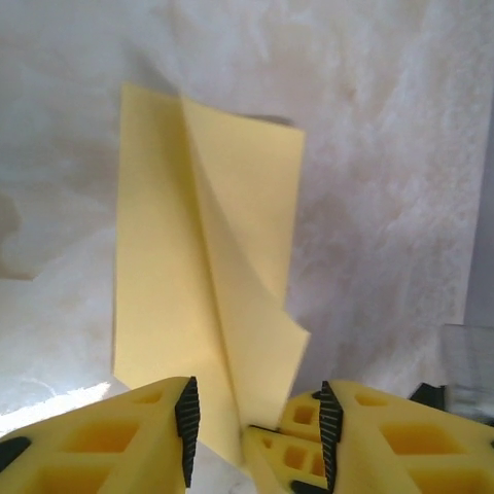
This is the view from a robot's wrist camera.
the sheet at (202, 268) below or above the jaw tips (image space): Above
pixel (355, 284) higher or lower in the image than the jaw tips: Higher
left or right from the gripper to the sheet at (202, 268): Left
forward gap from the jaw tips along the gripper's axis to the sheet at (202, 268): 0.081 m
